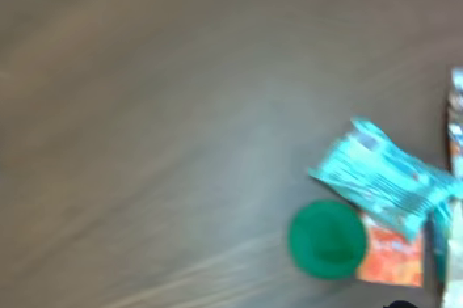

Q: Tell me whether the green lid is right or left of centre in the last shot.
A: right
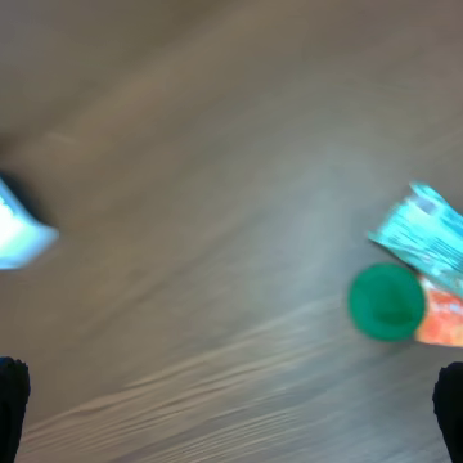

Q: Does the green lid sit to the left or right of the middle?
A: right
